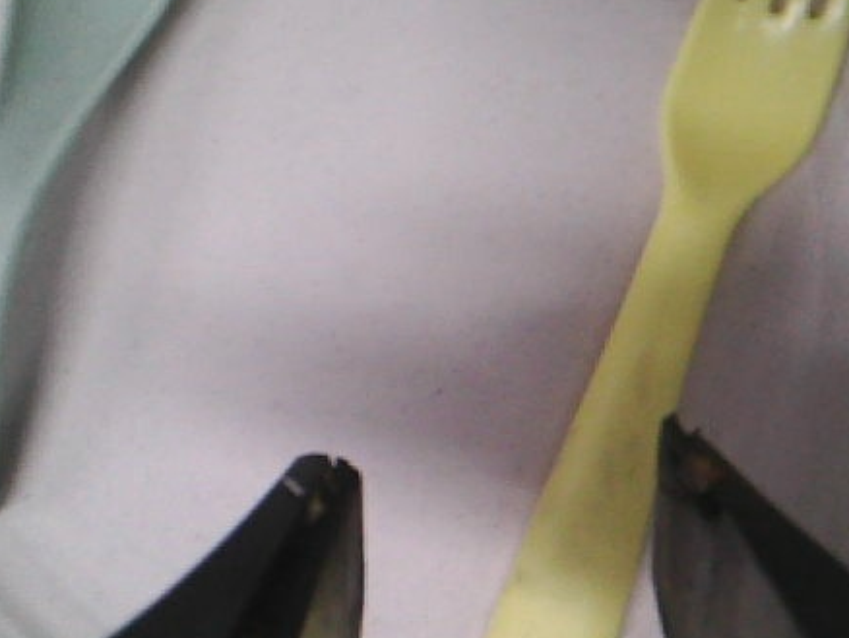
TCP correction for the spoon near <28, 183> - 8.3 centimetres to the left / 2.4 centimetres up
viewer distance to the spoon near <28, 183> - 16.7 centimetres
